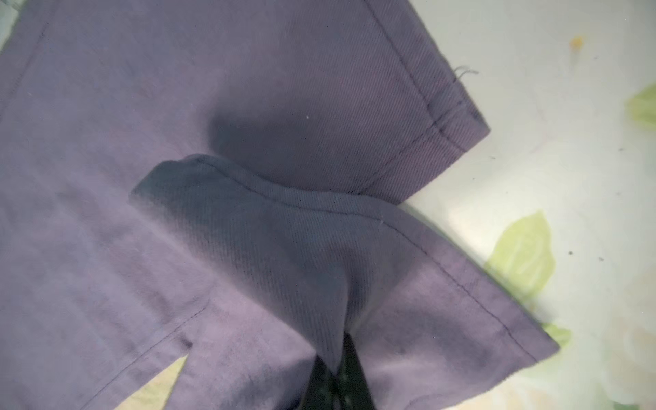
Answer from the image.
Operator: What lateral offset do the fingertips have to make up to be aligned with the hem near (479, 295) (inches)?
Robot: Just about 3.2 inches right.
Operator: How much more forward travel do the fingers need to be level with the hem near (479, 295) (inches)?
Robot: Around 1.3 inches to go.
